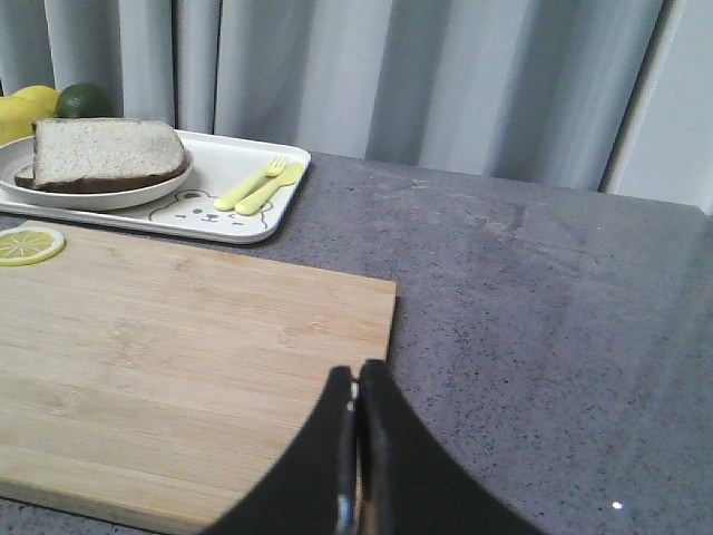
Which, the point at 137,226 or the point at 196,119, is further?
the point at 196,119

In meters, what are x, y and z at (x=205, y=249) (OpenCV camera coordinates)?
(-0.126, -0.005, 0.470)

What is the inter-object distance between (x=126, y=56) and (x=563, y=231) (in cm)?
61.6

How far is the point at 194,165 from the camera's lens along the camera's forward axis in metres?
0.666

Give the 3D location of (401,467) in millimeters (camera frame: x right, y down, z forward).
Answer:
(7, 29, 76)

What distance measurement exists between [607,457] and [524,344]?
0.108 meters

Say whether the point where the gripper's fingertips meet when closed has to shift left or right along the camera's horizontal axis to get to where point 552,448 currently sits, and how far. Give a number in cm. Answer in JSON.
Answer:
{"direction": "right", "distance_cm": 11.9}

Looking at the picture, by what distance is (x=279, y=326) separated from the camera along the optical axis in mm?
388

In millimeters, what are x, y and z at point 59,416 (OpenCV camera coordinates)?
(-160, 88, 302)

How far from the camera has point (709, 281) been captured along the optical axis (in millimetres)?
557

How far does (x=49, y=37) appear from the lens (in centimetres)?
75.9

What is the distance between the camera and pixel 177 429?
0.989ft

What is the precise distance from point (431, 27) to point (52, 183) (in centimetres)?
48.2

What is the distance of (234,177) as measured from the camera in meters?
0.649

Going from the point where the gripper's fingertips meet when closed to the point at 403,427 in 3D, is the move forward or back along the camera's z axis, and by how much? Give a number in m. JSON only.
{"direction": "back", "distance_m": 0.030}

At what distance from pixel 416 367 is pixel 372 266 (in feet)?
0.458

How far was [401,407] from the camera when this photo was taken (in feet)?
0.307

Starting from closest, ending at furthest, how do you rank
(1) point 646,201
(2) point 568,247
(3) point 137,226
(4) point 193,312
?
(4) point 193,312 < (3) point 137,226 < (2) point 568,247 < (1) point 646,201

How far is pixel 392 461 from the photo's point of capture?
0.253 feet

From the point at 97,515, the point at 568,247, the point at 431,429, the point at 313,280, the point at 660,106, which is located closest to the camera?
the point at 97,515

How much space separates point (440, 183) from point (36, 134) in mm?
462

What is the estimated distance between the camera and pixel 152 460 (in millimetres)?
283

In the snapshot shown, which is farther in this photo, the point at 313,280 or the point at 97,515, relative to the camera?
the point at 313,280

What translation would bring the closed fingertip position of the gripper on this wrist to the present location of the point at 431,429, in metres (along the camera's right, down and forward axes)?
(0.046, 0.077, 0.226)

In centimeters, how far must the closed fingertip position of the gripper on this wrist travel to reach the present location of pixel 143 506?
19.7

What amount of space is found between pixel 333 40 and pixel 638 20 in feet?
1.219

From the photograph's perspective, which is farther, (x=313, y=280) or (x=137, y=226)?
(x=137, y=226)
